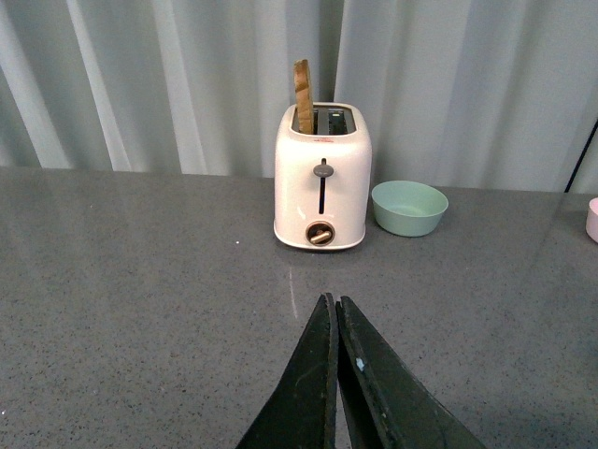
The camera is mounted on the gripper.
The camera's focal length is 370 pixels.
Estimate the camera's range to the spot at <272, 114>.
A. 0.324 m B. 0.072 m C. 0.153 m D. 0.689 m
D
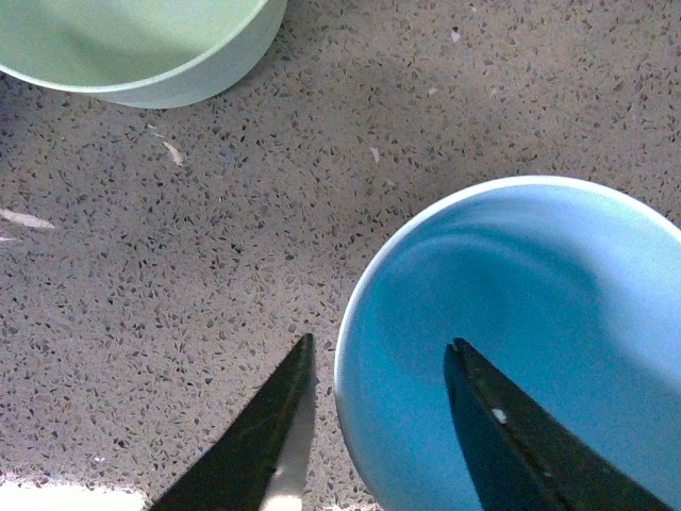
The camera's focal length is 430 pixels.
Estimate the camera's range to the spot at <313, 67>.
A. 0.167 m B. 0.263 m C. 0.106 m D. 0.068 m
A
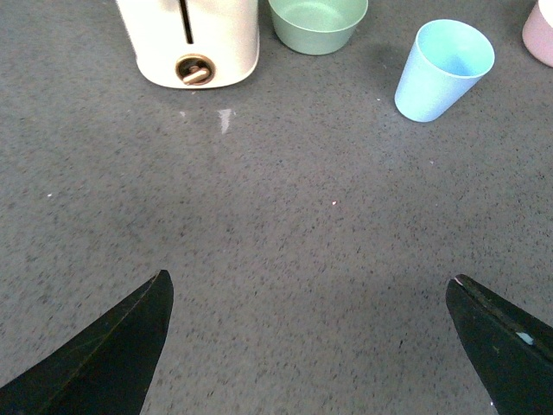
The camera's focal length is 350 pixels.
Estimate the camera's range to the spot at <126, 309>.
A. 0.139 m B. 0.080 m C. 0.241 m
B
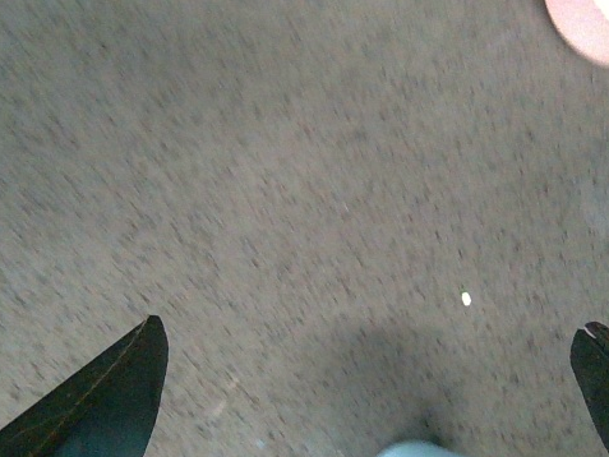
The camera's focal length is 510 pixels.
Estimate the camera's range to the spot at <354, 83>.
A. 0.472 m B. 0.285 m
B
